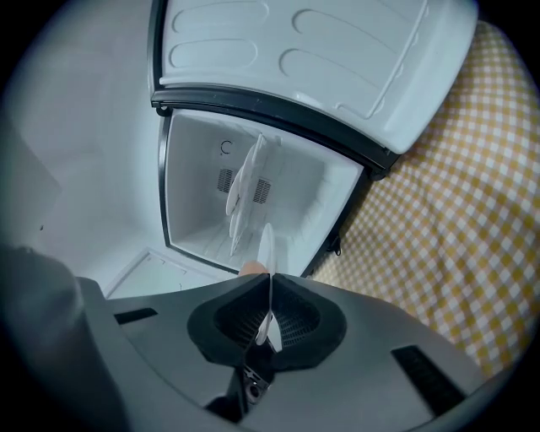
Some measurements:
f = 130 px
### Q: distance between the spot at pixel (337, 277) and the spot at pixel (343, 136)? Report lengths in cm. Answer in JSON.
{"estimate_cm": 29.7}

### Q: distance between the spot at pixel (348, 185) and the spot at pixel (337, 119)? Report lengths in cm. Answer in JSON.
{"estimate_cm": 14.5}

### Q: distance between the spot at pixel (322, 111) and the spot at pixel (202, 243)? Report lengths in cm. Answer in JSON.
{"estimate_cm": 45.6}

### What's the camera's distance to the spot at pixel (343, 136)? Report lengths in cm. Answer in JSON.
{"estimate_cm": 15.6}

